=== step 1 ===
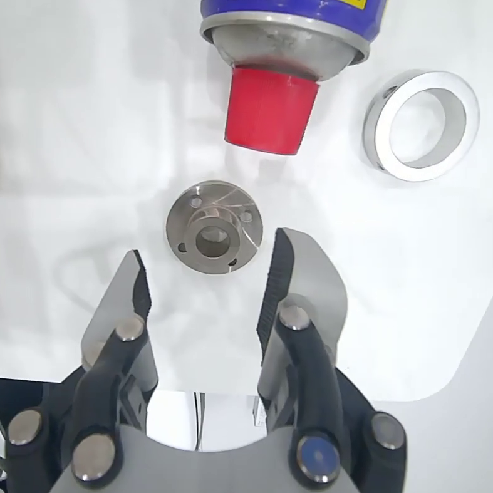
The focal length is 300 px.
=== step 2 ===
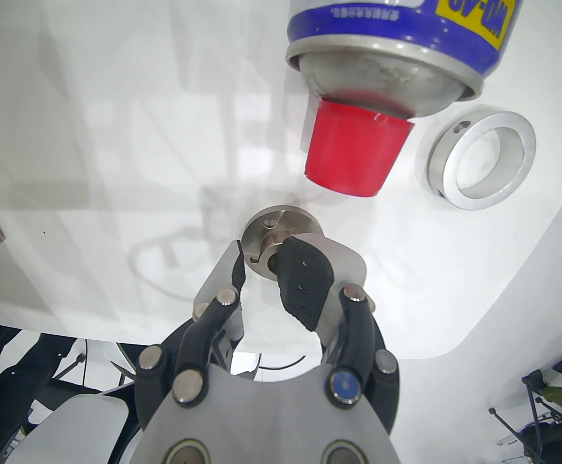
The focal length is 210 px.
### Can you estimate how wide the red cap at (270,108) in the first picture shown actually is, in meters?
0.032 m

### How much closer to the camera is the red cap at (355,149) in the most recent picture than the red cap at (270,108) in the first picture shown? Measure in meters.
0.041 m

